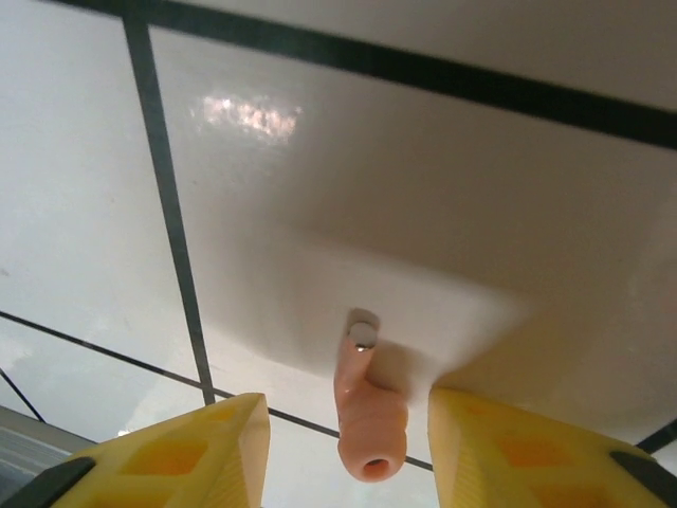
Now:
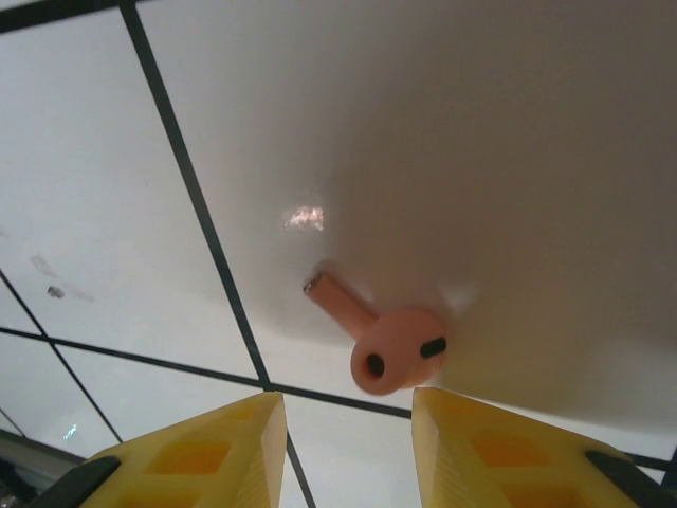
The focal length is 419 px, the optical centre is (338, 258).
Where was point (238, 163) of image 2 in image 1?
[235, 221]
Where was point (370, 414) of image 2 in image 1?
[307, 426]
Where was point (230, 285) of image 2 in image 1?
[192, 309]
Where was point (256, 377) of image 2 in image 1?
[197, 379]
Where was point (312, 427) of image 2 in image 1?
hidden
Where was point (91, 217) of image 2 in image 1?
[25, 206]
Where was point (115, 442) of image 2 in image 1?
[10, 389]
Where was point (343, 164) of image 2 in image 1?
[353, 258]
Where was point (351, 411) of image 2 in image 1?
[290, 421]
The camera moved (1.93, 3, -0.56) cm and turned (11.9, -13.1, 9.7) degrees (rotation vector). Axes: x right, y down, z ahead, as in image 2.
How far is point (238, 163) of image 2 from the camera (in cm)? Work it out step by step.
In image 1: (235, 221)
Lens distortion: small
Corrected for the turn = (235, 221) rotated by (-11.9, 13.1, -9.7) degrees = (335, 318)
Shift in y = 318 - 163 = 155 px
Pixels from centre = 318 - 258 = 60 px
Depth = (focal length * move down - pixels from centre * move ahead) / shift = (419 * 3 - 60 * (-0.56)) / 155 = (1257 - (-33.6)) / 155 = 1290.6 / 155 = 8.3 cm
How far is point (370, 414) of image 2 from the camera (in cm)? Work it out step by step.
In image 1: (307, 426)
Lens distortion: small
Corrected for the turn = (307, 426) rotated by (-11.9, 13.1, -9.7) degrees = (446, 537)
Shift in y = 537 - 414 = 123 px
Pixels from centre = 537 - 258 = 279 px
Depth = (focal length * move down - pixels from centre * move ahead) / shift = (419 * 3 - 279 * (-0.56)) / 123 = (1257 - (-156.24)) / 123 = 1413.24 / 123 = 11.5 cm
